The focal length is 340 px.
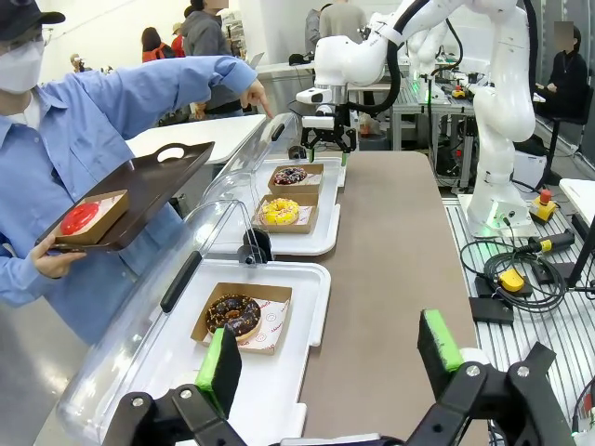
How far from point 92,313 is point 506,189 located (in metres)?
1.082

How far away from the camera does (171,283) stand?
0.372 m

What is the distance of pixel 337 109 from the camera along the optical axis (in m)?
0.801

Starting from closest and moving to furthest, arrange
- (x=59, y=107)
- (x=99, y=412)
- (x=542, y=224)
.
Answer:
(x=99, y=412)
(x=59, y=107)
(x=542, y=224)

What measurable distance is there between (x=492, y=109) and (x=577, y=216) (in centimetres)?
103.8

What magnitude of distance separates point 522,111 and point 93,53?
5.177 meters

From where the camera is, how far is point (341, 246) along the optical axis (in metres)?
0.699

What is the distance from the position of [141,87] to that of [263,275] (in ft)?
1.719

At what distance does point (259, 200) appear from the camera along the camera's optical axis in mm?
837

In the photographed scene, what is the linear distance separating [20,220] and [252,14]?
309.2 cm

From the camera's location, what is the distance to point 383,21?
25.07 inches

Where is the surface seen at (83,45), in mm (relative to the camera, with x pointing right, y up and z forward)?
(-3102, 2648, 3679)

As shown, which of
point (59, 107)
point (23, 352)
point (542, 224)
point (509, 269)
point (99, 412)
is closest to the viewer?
point (99, 412)

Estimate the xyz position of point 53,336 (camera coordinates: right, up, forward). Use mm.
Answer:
(-1535, -693, 1654)

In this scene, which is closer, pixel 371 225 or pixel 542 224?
pixel 371 225

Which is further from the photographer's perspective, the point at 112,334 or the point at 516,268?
the point at 516,268

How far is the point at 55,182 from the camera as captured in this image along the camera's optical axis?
1.784 ft

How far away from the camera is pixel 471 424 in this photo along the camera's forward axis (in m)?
0.354

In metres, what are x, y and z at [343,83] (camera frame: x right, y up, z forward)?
(0.115, 0.353, 0.770)

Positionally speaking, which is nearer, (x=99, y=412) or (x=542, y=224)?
(x=99, y=412)

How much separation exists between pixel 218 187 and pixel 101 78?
1.361 ft

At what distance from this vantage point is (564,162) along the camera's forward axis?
2.712m

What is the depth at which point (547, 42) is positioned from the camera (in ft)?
9.587
